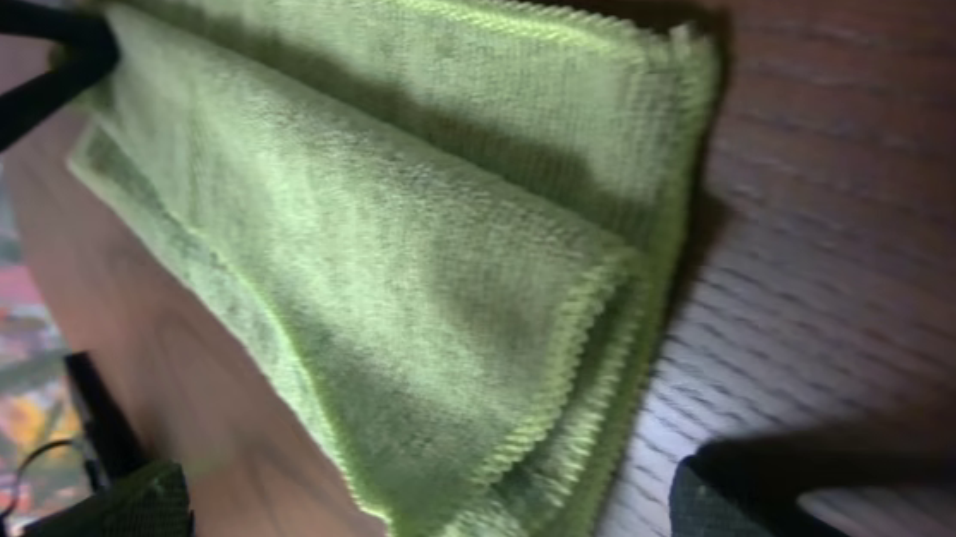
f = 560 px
What's the remaining forward stroke to the cloth at 392,162? [meters] Round it.
=> 0.04 meters.
As viewed from the wrist camera, by how much is the cloth at 392,162 above or below the gripper's line? [meters] Round it.
=> Up by 0.05 meters.
